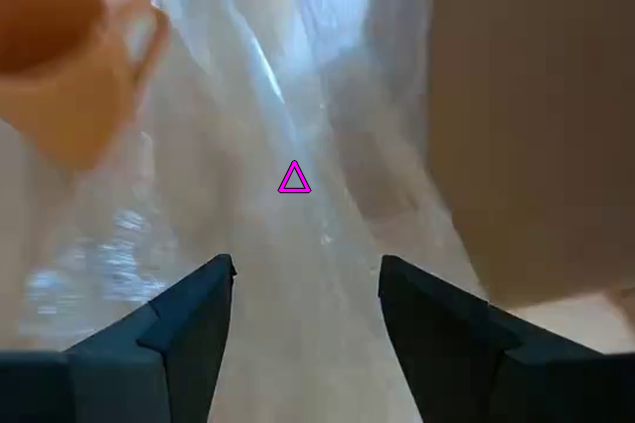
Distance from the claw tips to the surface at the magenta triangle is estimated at 5.9 in.
